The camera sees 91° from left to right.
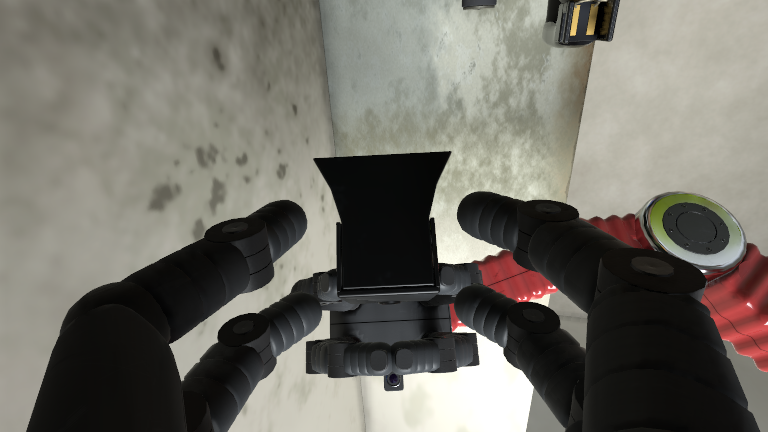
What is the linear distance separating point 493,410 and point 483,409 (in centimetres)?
2.6

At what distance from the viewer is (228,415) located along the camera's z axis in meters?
0.10

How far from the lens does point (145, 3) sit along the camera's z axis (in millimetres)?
339

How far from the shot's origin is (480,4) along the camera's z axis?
54.7cm

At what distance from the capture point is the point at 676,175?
223.2cm

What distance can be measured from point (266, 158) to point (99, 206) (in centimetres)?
25.7

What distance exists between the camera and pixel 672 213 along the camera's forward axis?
397 mm

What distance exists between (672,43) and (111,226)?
8.392 ft

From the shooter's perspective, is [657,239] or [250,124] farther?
[250,124]

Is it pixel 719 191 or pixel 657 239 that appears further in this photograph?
pixel 719 191

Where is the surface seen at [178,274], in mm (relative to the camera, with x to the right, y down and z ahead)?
(-46, 13, 84)

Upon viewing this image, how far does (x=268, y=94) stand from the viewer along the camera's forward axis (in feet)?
1.78

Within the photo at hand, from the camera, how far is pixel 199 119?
0.41 m

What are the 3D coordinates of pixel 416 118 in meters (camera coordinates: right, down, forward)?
(0.063, -0.188, 0.727)

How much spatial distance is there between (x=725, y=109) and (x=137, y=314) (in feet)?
9.15

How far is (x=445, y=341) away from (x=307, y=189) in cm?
53.6

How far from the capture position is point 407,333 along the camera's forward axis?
271 mm

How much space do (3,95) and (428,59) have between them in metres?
0.58

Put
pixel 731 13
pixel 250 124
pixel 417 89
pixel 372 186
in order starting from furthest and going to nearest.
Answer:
pixel 731 13, pixel 417 89, pixel 250 124, pixel 372 186

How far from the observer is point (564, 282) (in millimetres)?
88

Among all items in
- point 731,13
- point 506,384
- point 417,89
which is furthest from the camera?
point 731,13

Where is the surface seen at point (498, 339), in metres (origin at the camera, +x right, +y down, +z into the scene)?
(0.038, 0.041, 0.124)

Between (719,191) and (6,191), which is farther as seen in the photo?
(719,191)
